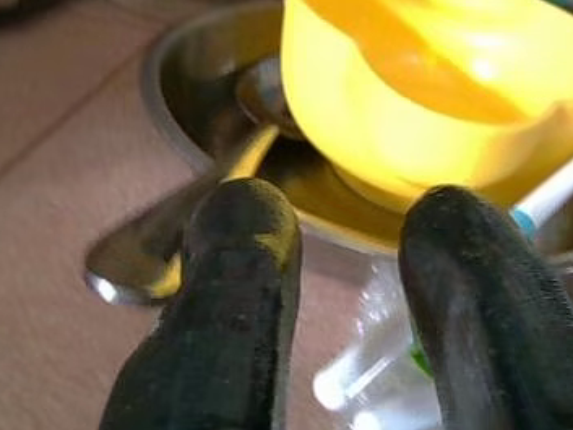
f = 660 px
Query: Which lies at the greater depth: the shallow metal dish near (193, 78) or the spoon near (153, 247)? Answer in a sentence.
Result: The shallow metal dish is more distant.
Query: Is the spot at pixel (193, 78) more remote from the camera than the spot at pixel (150, 263)?
Result: Yes
Query: Let me know whether the spot at pixel (356, 138) is farther from the camera than 0.2 meters.
Result: No
Query: I need the actual distance from the spot at pixel (150, 263) to the shallow metal dish near (193, 78), not the on-screen one. Tell me briefly.
Result: Approximately 0.111 meters.
Query: Is the spot at pixel (317, 286) nearer to the point the photo was taken from than the spot at pixel (104, 13)?
Result: Yes
Query: Between the spot at pixel (447, 262) and the spoon near (153, 247), how far is it? Answer in a sentence.
Result: That's roughly 0.067 meters.
Query: Which one is farther, camera-wise: the spot at pixel (112, 151) or the spot at pixel (447, 262)? Tell me briefly.
Result: the spot at pixel (112, 151)
